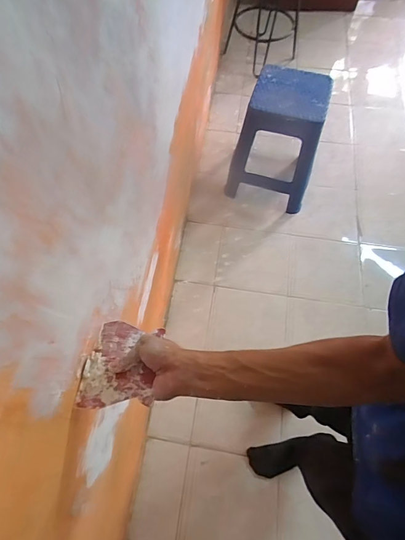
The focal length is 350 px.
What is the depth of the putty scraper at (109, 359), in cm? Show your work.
Edge pixels: (115, 320), (114, 404)
Real size: about 11.3 cm
Apparent size = sqrt((115 - 114)^2 + (404 - 320)^2) = 84 px
Distance = focal length * real size / apparent size = 350 * 11.3 / 84 = 47.1 cm
